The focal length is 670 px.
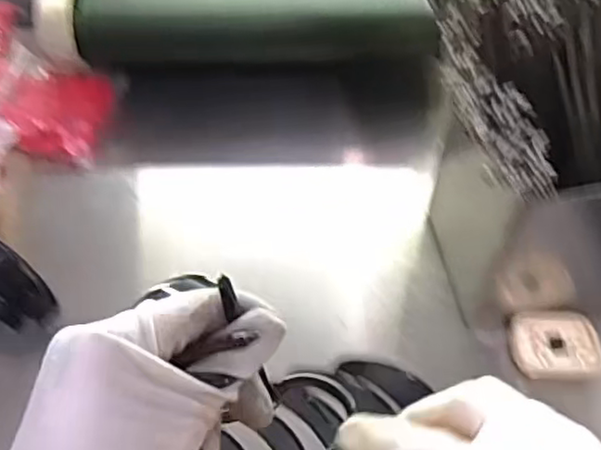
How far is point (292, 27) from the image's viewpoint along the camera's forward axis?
78.0 cm

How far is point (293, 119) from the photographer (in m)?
0.808

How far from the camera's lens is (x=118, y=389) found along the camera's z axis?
22.4 cm

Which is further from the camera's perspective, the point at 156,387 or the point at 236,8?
the point at 236,8

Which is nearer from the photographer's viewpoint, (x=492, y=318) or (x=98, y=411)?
(x=98, y=411)

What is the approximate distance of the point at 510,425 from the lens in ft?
0.845

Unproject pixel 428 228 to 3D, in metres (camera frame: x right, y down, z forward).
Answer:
(0.136, 0.003, 0.711)

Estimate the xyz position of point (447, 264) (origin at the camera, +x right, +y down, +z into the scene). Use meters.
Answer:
(0.148, 0.040, 0.676)

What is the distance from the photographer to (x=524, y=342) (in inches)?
23.93

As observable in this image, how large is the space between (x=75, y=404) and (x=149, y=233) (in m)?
0.574

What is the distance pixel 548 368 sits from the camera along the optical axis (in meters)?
0.596

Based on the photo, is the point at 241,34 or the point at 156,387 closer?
the point at 156,387

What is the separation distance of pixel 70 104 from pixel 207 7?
19.6cm

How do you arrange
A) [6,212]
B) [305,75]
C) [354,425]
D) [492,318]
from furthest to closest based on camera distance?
[305,75] → [6,212] → [492,318] → [354,425]

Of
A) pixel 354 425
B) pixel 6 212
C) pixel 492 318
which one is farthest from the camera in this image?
pixel 6 212

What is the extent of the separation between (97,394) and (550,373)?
0.479 m

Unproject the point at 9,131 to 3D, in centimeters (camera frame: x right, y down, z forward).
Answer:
(-32.6, -10.4, 74.8)

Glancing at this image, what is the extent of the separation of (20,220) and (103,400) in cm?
56.4

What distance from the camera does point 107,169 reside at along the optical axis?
76.7cm

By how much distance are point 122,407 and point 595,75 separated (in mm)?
451

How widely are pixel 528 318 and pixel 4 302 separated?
0.478 m

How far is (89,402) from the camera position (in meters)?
0.222

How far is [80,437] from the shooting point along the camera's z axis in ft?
0.719
